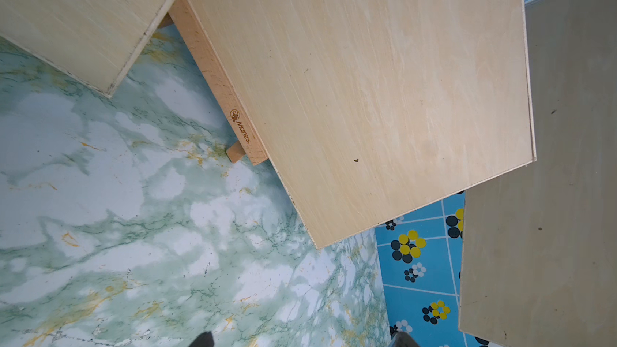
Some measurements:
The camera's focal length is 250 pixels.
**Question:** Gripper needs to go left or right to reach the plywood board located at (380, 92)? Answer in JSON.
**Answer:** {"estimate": "right"}

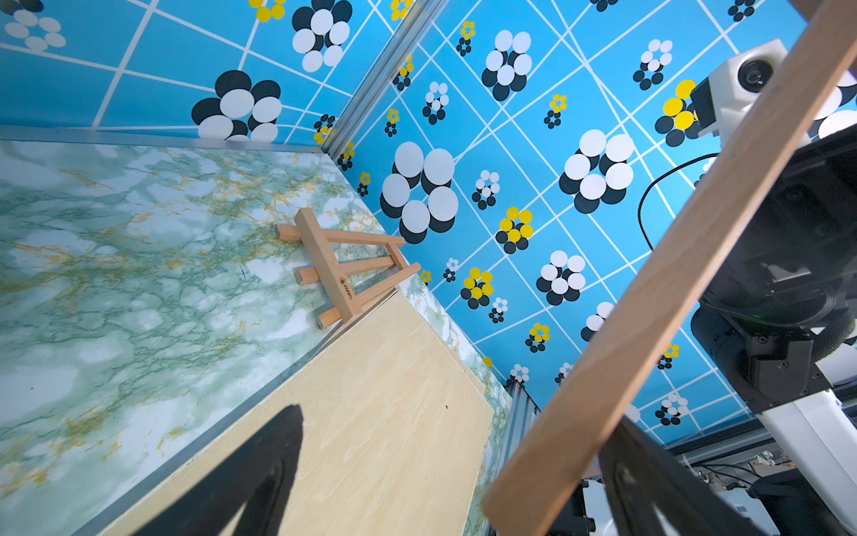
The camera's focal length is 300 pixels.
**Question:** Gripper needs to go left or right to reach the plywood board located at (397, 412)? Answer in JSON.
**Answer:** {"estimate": "left"}

